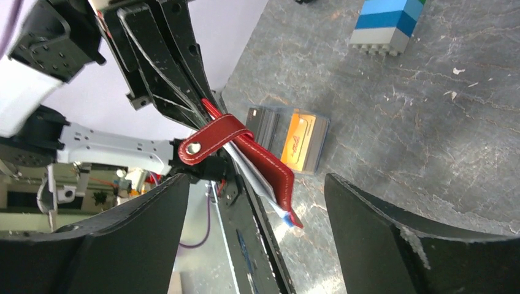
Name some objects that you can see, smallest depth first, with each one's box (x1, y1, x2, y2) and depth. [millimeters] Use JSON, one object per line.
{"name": "toy brick block", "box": [354, 11, 416, 37], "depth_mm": 301}
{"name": "toy brick block", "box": [350, 28, 410, 56], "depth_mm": 306}
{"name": "clear plastic tray", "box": [248, 104, 330, 175], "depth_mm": 410}

